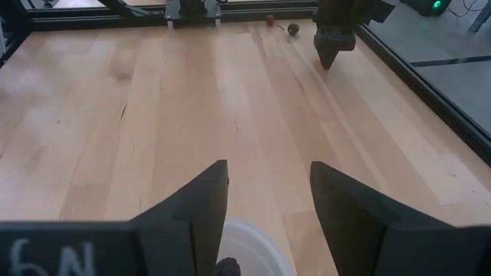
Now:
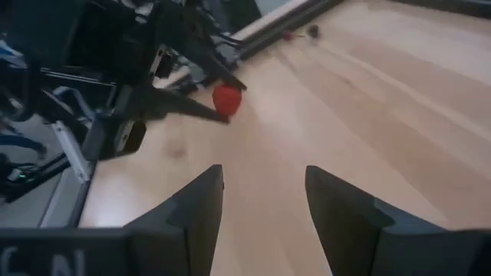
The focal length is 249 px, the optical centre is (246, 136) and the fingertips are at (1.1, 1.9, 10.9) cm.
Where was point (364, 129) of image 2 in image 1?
[297, 130]
